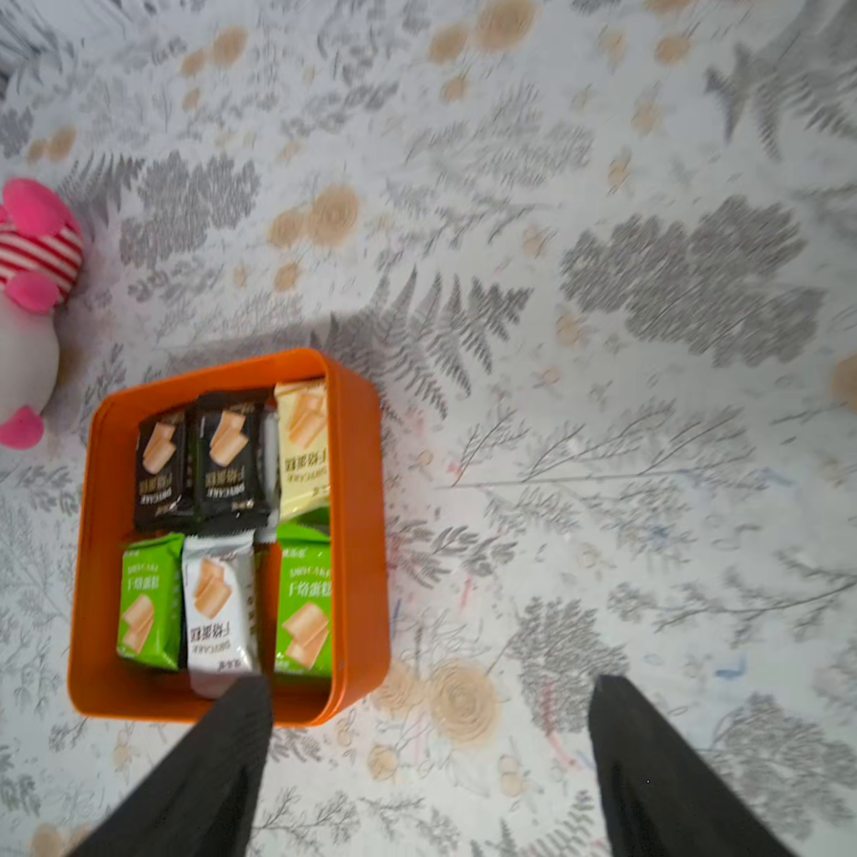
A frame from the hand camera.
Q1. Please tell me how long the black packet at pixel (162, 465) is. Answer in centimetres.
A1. The true length of the black packet at pixel (162, 465), not its pixel size, is 7.5 centimetres.

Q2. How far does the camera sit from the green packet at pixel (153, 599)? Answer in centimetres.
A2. The distance between the lens and the green packet at pixel (153, 599) is 30.3 centimetres.

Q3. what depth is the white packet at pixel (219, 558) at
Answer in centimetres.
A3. The range from the camera to the white packet at pixel (219, 558) is 29.2 centimetres.

